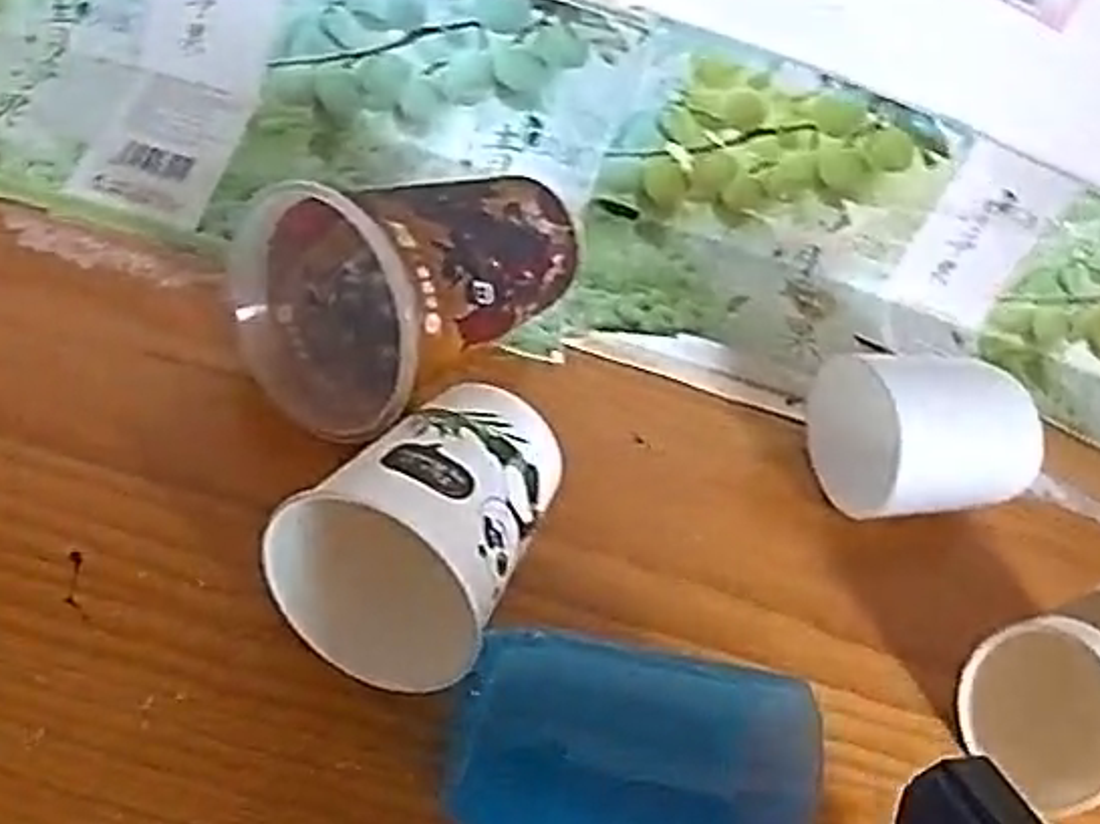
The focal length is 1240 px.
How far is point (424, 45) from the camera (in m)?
0.52
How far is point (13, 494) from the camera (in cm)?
39.9
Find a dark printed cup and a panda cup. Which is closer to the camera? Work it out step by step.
Dark printed cup: pixel (393, 289), depth ~ 38.6 cm
Panda cup: pixel (414, 530), depth ~ 33.9 cm
Comparison: 33.9 < 38.6
Answer: panda cup
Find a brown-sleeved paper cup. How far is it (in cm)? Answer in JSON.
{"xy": [1068, 692], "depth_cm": 37.4}
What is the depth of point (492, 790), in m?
0.33
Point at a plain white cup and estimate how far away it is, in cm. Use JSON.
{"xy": [927, 434], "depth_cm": 43.5}
